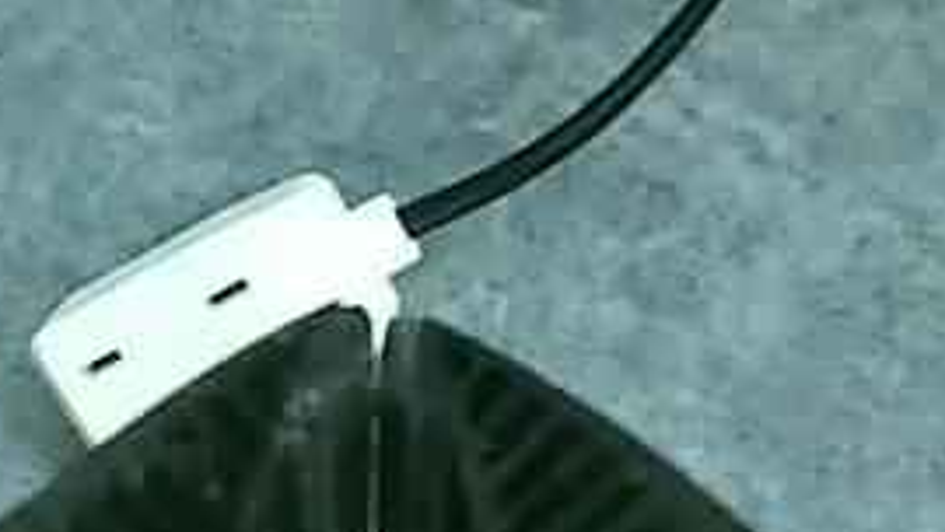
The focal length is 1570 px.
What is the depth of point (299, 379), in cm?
11.6
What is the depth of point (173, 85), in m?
0.25
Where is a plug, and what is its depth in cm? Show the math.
Location: (285, 253)
Endpoints: (36, 367), (409, 238)
Apparent size = √((409 − 36)² + (367 − 238)²) = 395 px
True size ≈ 5.8 cm
Distance from the camera = focal length × true size / apparent size = 1570 × 5.8 / 395 = 23.1 cm
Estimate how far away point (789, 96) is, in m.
0.25
